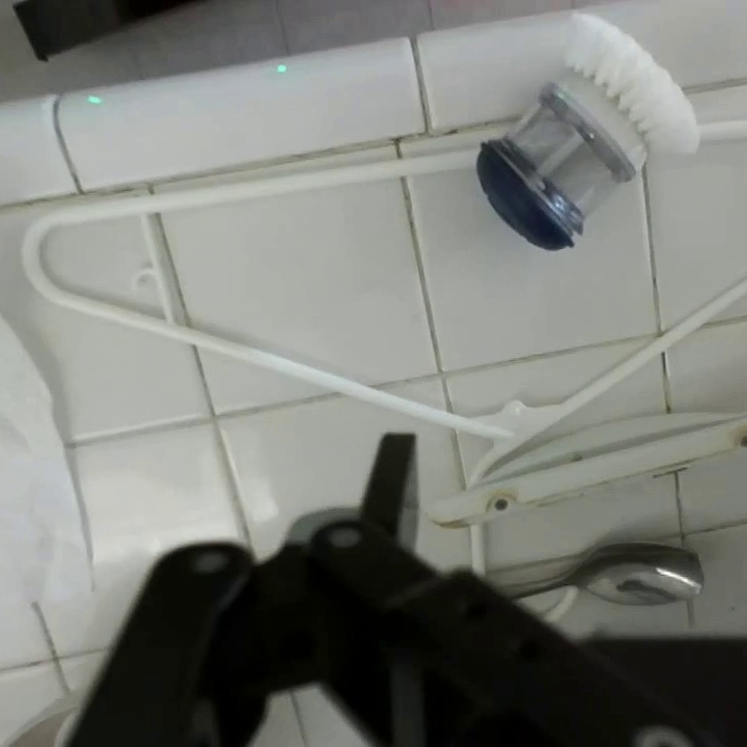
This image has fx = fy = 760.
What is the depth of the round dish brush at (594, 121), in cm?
28.8
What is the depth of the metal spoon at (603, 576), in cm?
40.2
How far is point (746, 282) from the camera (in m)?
0.375
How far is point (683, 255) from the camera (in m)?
0.371
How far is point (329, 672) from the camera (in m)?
0.117
